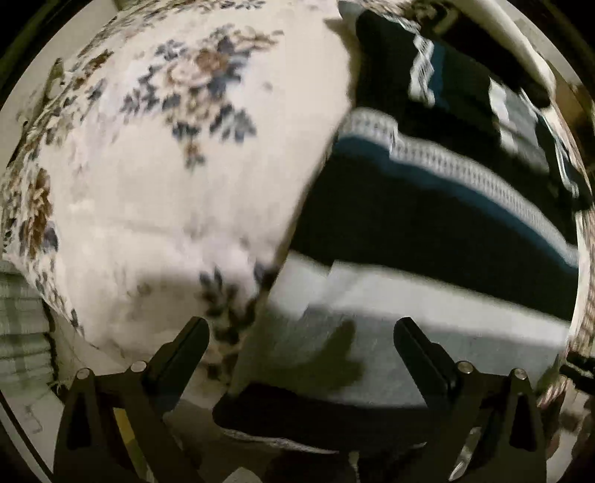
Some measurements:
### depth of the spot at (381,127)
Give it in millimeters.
Approximately 156 millimeters

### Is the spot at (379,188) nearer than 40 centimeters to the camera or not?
Yes

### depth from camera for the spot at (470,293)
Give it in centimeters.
Approximately 14.4 centimeters

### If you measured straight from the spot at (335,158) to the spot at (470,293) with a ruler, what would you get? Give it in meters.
Approximately 0.152 meters

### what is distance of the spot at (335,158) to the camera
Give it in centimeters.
Approximately 15.5 centimeters

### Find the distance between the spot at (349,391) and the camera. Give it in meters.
Approximately 0.141 meters

